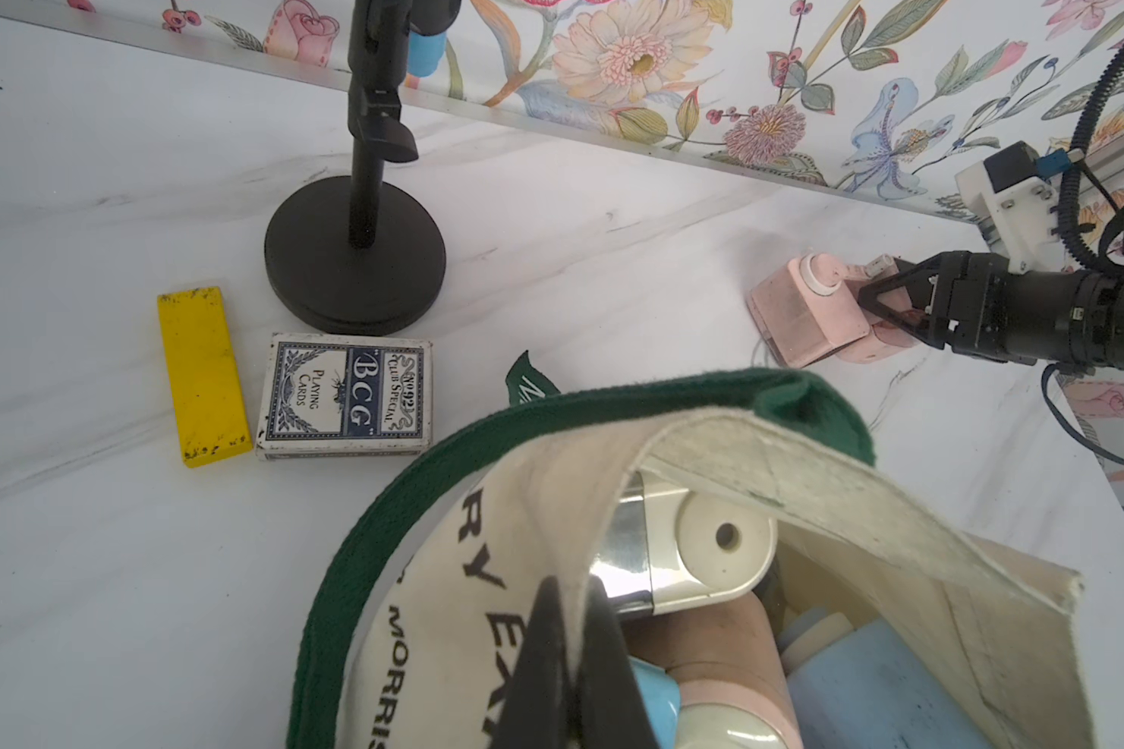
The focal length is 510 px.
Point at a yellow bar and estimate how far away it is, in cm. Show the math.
Position in the image: (215, 439)
Opposite edges: (185, 291), (219, 459)
Span in pixels = √((219 − 185)² + (459 − 291)²) = 171 px
True span ≈ 9.1 cm
Distance from the camera = focal length × true span / span in pixels = 510 × 9.1 / 171 = 27.1 cm
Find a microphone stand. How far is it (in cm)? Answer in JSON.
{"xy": [357, 281], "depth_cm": 32.1}
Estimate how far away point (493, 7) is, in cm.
38.7
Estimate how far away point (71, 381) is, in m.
0.26
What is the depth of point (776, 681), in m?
0.17
